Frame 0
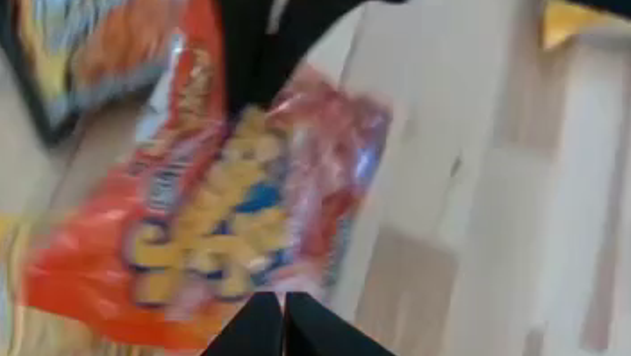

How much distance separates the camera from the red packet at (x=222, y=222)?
211 millimeters
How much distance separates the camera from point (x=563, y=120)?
340 millimeters
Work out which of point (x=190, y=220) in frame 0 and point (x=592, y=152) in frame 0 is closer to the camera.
point (x=190, y=220) in frame 0
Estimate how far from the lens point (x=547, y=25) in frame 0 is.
351 millimeters
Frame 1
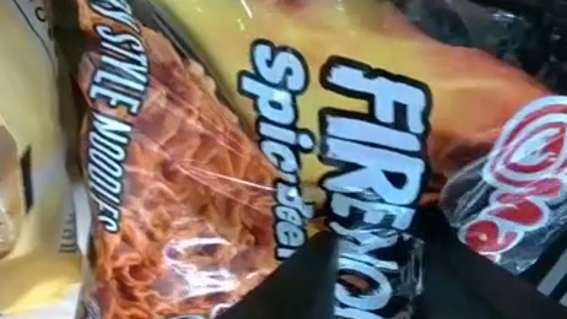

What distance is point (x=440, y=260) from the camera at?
85 millimeters
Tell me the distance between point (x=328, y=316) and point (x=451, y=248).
27 millimeters
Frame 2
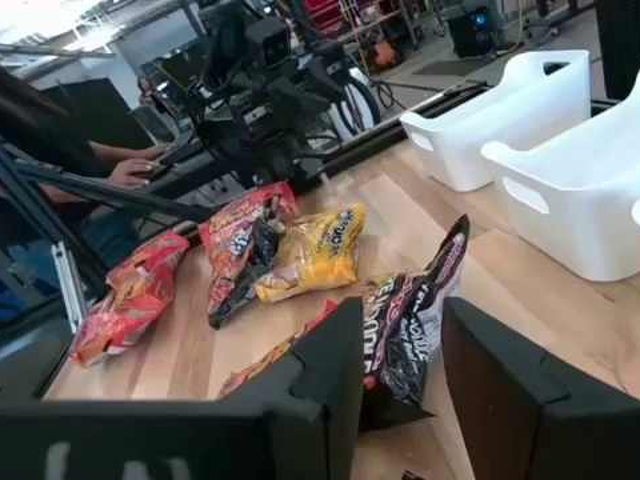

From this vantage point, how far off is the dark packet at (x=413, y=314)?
266 millimeters
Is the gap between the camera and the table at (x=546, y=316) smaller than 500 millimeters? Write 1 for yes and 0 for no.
1
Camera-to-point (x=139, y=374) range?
456 millimeters
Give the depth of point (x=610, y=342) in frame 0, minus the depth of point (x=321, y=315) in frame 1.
231 millimeters
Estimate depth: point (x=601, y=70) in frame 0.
356 millimeters
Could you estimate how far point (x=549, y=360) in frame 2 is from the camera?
67 millimeters
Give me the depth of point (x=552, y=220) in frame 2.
285 millimeters
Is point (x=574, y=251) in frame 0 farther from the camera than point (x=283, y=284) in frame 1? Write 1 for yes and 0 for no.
1
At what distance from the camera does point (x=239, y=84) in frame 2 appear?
563 millimeters
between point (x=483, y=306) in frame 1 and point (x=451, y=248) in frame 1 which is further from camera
point (x=451, y=248) in frame 1
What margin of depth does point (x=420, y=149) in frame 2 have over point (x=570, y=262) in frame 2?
232 millimeters
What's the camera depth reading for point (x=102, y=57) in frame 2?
4624 millimeters
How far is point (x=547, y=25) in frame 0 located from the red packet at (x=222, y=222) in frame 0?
236 millimeters
